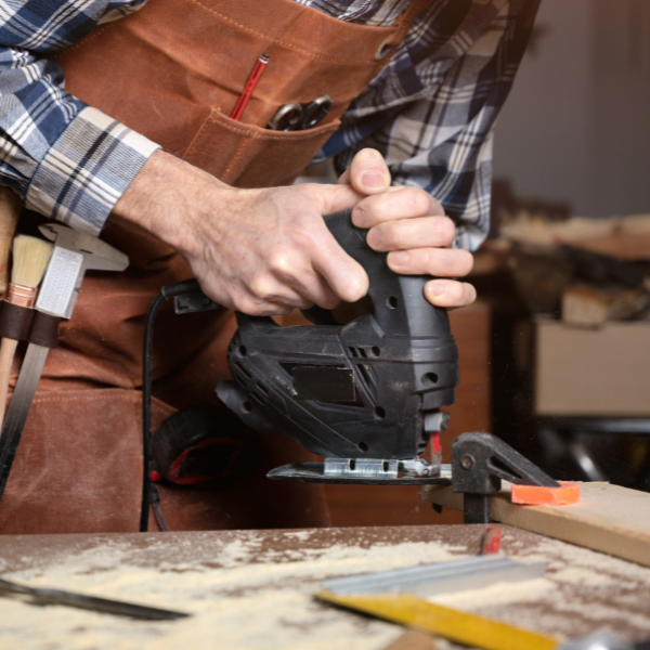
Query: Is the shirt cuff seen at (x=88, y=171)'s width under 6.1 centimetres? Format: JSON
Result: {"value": false}
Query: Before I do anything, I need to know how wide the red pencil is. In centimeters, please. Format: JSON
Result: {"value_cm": 0.9}
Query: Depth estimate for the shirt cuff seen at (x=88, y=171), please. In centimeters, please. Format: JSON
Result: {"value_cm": 101.5}
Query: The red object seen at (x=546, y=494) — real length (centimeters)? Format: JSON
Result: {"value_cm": 5.7}
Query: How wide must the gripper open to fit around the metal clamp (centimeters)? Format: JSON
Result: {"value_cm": 8.8}
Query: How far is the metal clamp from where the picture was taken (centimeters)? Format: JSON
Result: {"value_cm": 91.5}
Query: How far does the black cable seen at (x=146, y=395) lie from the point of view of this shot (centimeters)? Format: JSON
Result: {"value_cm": 114.0}
